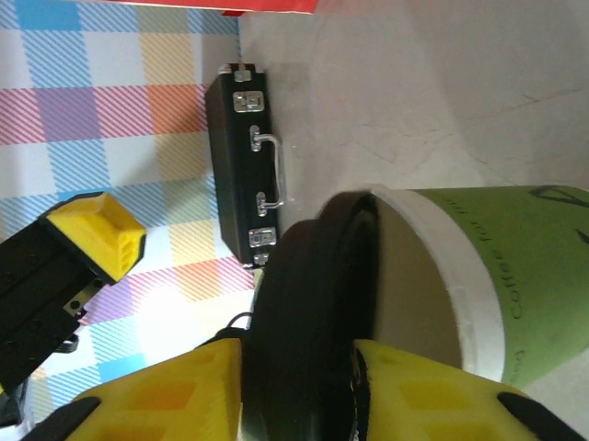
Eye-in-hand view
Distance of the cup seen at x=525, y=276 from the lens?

9.9 cm

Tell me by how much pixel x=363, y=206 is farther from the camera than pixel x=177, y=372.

3.5 cm

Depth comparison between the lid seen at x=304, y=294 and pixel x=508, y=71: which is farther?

pixel x=508, y=71

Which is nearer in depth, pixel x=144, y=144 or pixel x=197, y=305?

pixel x=144, y=144

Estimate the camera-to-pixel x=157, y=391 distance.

7.0 cm

